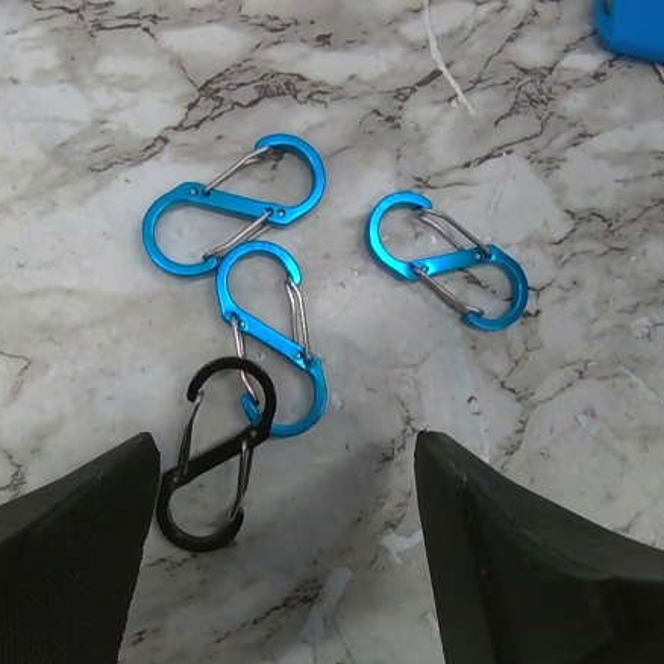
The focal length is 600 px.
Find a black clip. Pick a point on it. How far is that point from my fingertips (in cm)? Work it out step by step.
Where the fingertips would meet: at (285, 446), depth: about 14.9 cm
Black clip: at (240, 446), depth: about 15.5 cm
Ahead = object depth - fingertip depth = 15.5 - 14.9 = 0.6 cm
Right of the fingertips: about -1.2 cm
Down from the fingertips: about 0.1 cm
Total distance = sqrt(ahead^2 + right^2 + down^2) = sqrt(0.6^2 + (-1.2)^2 + 0.1^2) = 1.3 cm
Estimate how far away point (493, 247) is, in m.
0.166
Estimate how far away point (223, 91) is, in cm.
15.7
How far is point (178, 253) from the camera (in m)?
0.154
